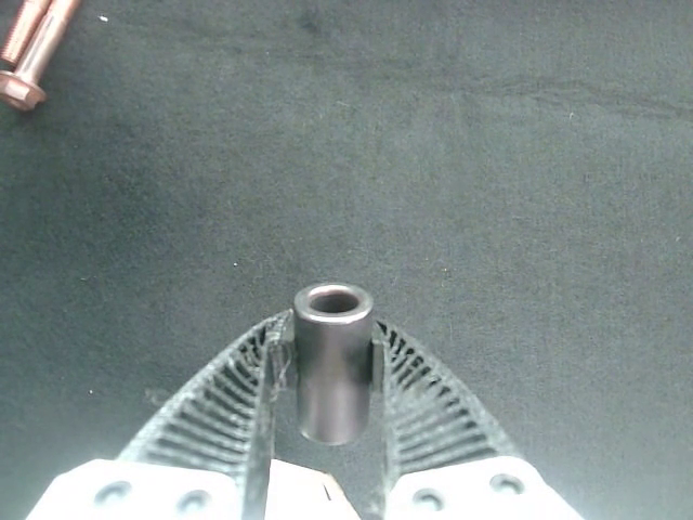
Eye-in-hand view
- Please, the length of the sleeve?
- around 4.3 centimeters
